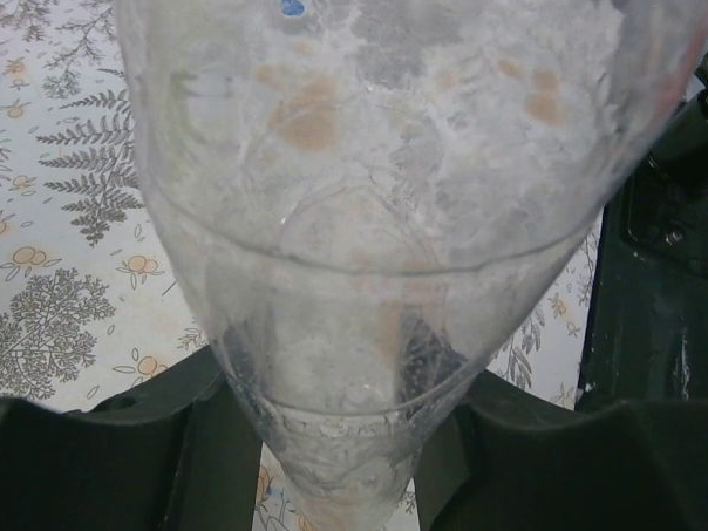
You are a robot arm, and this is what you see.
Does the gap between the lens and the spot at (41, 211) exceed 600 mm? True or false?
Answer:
False
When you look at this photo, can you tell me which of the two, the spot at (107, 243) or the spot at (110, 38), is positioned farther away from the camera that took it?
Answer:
spot at (110, 38)
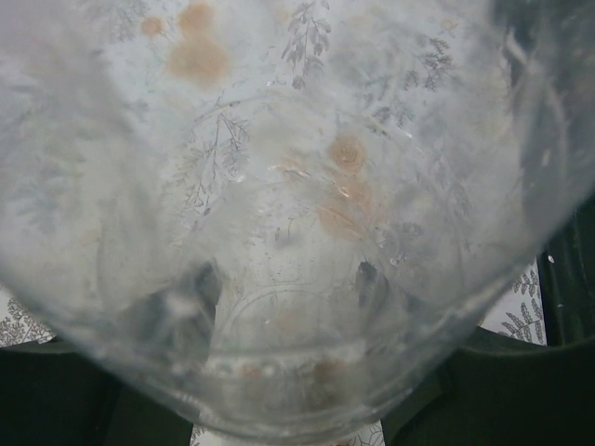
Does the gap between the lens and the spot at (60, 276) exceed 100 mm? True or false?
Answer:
True
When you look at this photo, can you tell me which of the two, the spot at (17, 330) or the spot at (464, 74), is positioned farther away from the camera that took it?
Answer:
spot at (464, 74)
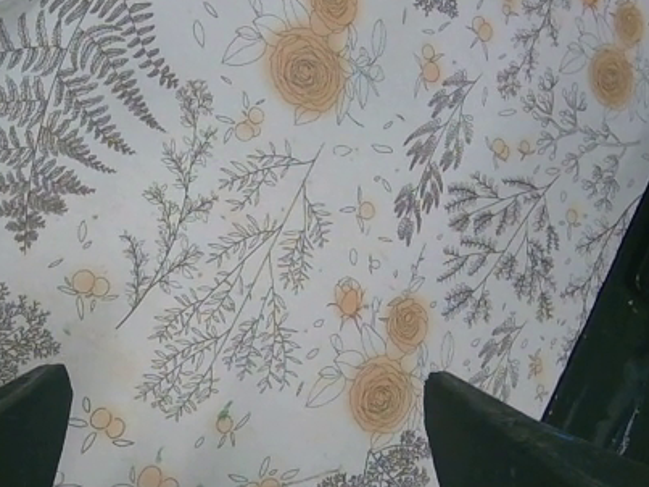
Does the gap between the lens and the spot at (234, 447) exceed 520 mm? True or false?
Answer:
False
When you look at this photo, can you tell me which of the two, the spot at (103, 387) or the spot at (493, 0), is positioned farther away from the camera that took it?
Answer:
spot at (493, 0)
